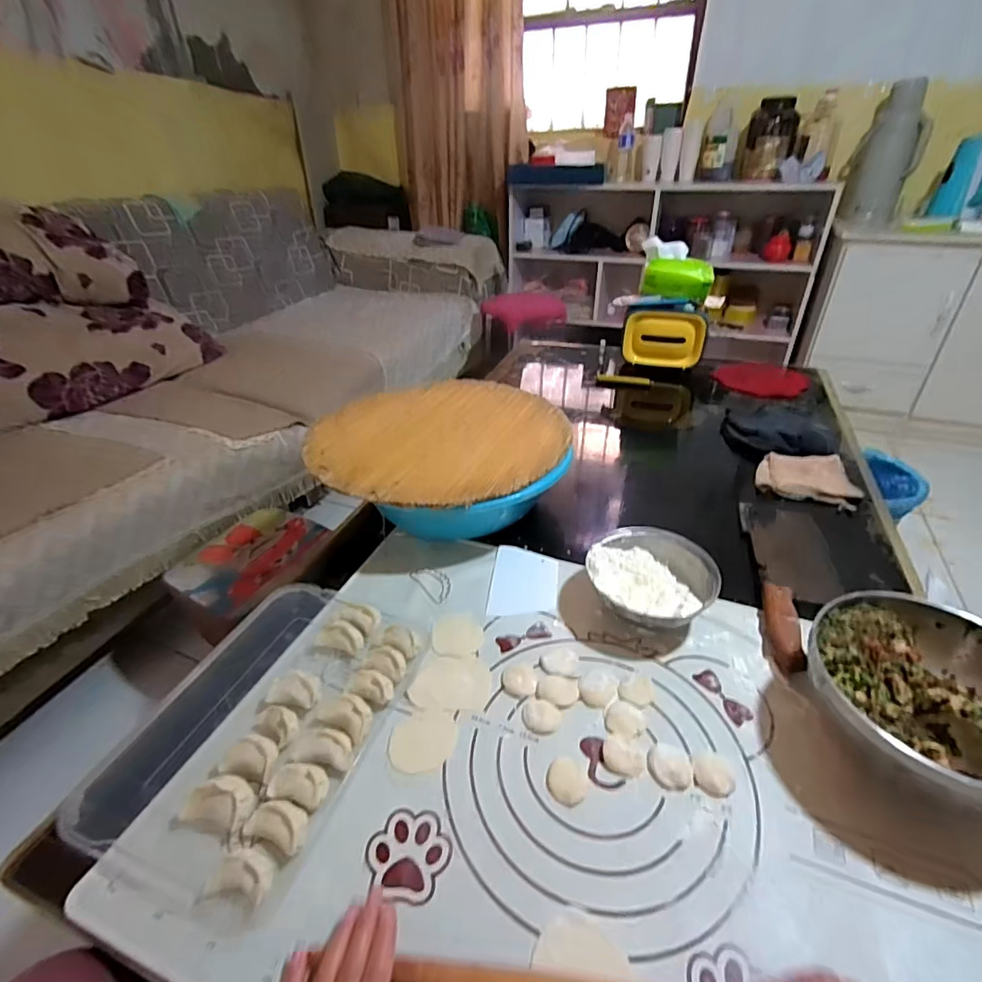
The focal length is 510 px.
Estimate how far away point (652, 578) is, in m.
0.594
